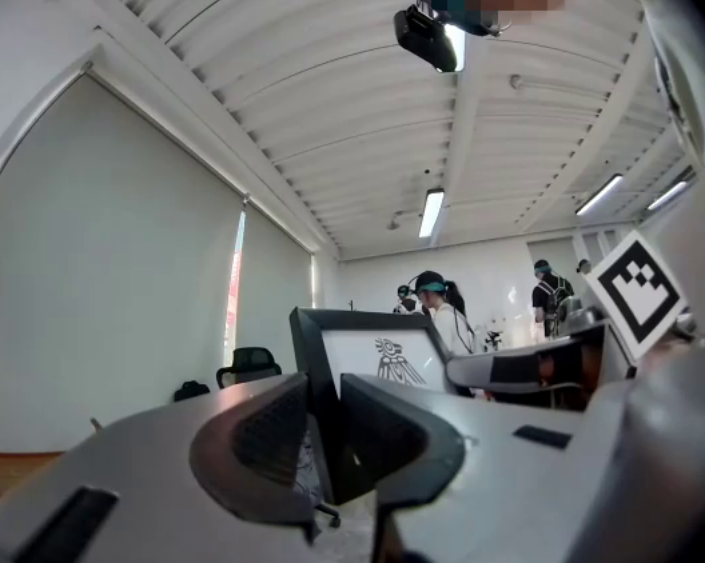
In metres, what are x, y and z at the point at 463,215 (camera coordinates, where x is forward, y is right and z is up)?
(3.371, 2.024, 1.166)

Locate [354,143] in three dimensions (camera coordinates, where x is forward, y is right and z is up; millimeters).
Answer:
(1837, 53, 1420)

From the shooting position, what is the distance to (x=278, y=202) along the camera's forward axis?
2.21 metres

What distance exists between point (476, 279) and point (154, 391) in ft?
16.66

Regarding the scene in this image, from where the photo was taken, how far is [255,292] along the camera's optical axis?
195.3 centimetres

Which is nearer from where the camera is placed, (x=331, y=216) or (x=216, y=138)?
(x=216, y=138)

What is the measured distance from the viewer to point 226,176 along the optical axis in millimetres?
1564

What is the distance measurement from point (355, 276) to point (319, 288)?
4.065ft

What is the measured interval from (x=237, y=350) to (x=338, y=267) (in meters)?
3.45

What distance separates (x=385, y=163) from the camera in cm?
217.0

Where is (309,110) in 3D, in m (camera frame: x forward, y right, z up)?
(1.405, -0.336, 1.500)

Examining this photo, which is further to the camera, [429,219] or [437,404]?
[429,219]

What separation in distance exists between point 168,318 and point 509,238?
19.337 feet

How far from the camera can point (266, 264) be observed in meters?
2.21

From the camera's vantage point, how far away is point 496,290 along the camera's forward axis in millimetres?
3940

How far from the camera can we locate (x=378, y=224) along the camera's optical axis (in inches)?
140.57

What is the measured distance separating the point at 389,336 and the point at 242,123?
2171 mm

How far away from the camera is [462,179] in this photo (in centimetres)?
249.2

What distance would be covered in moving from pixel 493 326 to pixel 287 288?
13.253 feet

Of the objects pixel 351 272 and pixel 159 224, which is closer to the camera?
pixel 159 224

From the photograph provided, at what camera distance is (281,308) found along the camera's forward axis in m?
2.40

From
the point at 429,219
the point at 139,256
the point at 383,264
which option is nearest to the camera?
the point at 139,256

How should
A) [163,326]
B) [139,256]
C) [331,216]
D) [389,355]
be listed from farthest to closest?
1. [331,216]
2. [163,326]
3. [139,256]
4. [389,355]
